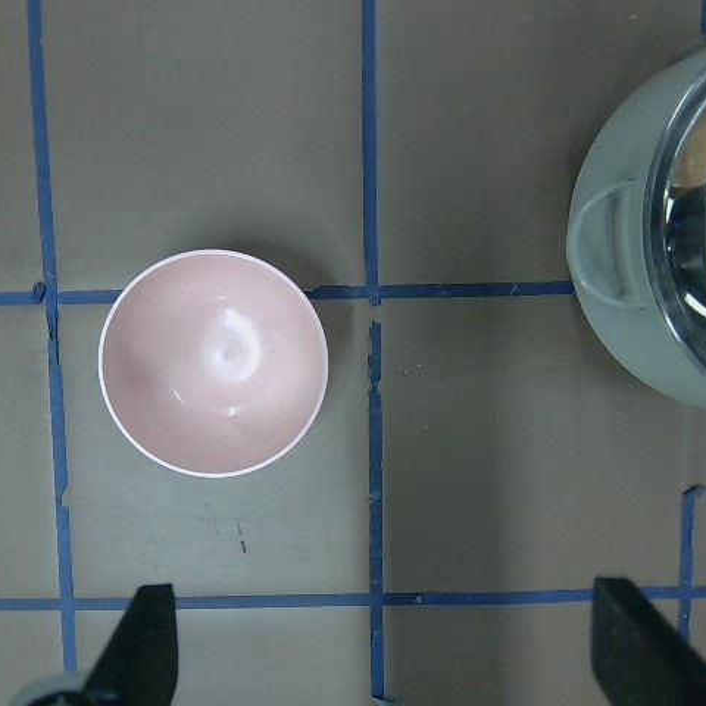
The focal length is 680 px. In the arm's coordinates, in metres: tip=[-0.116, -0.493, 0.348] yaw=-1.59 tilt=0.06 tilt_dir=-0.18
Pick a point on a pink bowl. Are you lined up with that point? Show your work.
Pink bowl: pixel (215, 353)
Going straight down, the gripper lands at: (341, 408)
Offset right in the picture ~ -0.093 m
Offset up in the picture ~ 0.043 m
Picture right, in the arm's axes = (cos(yaw), sin(yaw)) = (cos(-1.59), sin(-1.59)) = (-0.019, -1.000)
Picture up, in the arm's axes = (-sin(yaw), cos(yaw)) = (1.000, -0.019)
Move = offset right * picture right + offset up * picture up = -0.093 * (-0.019, -1.000) + 0.043 * (1.000, -0.019) = (0.045, 0.092) m
Goal = tip + move = (-0.116, -0.493) + (0.045, 0.092) = (-0.071, -0.401) m
Length of the move = sqrt(0.045**2 + 0.092**2) = 0.102 m
Lined up (within 0.02 m)? 0.102 >= 0.02, so no
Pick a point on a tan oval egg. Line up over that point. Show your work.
Tan oval egg: pixel (699, 150)
Going straight down, the gripper lands at: (341, 408)
Offset right in the picture ~ 0.225 m
Offset up in the picture ~ 0.168 m
Picture right, in the arm's axes = (cos(yaw), sin(yaw)) = (cos(-1.59), sin(-1.59)) = (-0.019, -1.000)
Picture up, in the arm's axes = (-sin(yaw), cos(yaw)) = (1.000, -0.019)
Move = offset right * picture right + offset up * picture up = 0.225 * (-0.019, -1.000) + 0.168 * (1.000, -0.019) = (0.164, -0.228) m
Goal = tip + move = (-0.116, -0.493) + (0.164, -0.228) = (0.048, -0.721) m
Length of the move = sqrt(0.164**2 + (-0.228)**2) = 0.281 m
Lined up before the move (within 0.02 m)? 0.281 >= 0.02, so no
